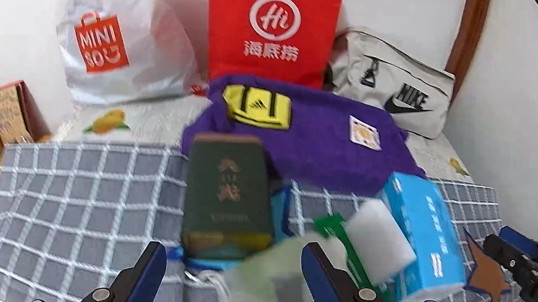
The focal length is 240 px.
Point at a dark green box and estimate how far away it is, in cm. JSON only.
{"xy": [226, 193], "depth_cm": 21.4}
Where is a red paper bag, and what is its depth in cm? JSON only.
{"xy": [273, 20], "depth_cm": 34.1}
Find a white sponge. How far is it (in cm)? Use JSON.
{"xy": [380, 236], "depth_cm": 20.7}
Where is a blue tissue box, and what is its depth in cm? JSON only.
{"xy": [424, 224], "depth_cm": 21.0}
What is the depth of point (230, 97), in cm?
36.9
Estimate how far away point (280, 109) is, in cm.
36.9
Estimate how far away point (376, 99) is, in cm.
40.6
